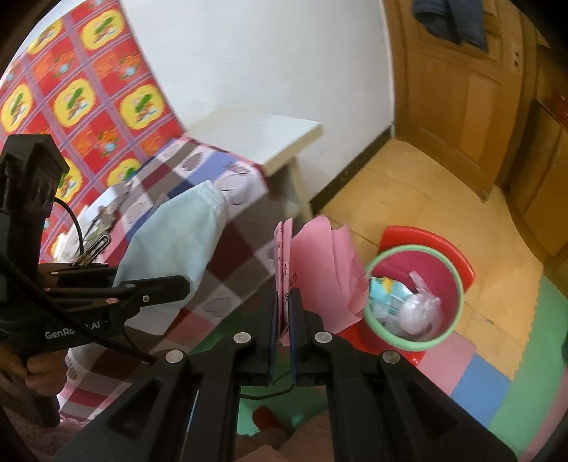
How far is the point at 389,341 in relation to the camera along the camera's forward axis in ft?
1.092

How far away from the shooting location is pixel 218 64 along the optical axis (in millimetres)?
475

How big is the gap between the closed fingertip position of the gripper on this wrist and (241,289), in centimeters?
26.7

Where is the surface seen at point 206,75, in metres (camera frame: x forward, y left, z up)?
(0.476, 0.227, 0.475)

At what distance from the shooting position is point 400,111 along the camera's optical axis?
123.5 centimetres

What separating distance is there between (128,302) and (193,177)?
281 millimetres

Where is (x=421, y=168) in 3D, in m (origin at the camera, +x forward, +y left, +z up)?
(1.209, -0.925, 0.469)

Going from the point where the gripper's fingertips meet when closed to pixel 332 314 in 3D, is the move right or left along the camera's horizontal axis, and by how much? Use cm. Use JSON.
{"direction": "right", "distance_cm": 2.6}

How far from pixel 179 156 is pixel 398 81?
1.497 metres

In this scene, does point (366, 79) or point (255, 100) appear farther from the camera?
point (366, 79)

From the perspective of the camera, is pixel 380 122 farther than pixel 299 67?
Yes

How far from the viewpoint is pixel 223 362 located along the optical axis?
64 millimetres

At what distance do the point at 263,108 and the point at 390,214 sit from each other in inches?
32.88

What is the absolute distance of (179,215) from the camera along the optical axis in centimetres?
15.0

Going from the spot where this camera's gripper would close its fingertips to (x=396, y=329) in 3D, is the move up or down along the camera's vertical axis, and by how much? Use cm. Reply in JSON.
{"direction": "down", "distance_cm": 18.1}

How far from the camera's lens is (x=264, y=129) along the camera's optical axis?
374mm

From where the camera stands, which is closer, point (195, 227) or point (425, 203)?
point (195, 227)

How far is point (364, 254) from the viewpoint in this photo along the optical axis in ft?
3.290

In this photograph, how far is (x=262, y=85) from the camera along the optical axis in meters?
0.613

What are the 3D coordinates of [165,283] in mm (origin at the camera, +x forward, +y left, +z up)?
(138, 86, -32)

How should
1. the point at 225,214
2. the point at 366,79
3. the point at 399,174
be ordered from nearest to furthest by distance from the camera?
the point at 225,214, the point at 366,79, the point at 399,174

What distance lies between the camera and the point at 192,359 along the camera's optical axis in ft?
0.223

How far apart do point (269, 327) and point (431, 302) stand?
1.758 feet

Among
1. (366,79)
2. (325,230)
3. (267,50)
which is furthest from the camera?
(366,79)

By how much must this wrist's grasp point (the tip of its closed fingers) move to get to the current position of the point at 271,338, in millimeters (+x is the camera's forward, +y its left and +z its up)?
(-49, 6, -3)

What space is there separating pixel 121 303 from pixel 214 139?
40.3 centimetres

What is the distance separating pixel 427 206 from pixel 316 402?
3.731 feet
